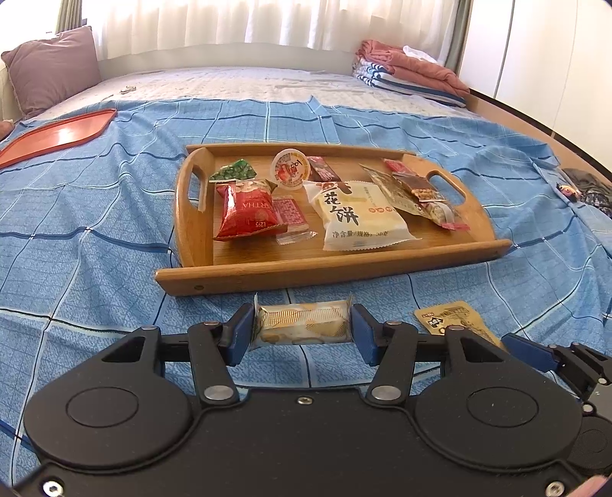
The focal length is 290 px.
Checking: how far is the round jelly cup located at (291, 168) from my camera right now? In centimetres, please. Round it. 33
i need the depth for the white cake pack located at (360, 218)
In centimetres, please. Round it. 26
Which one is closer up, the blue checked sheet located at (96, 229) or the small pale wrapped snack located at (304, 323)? small pale wrapped snack
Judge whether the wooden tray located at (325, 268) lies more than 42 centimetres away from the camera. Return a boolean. False
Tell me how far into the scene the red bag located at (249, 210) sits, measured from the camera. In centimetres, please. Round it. 24
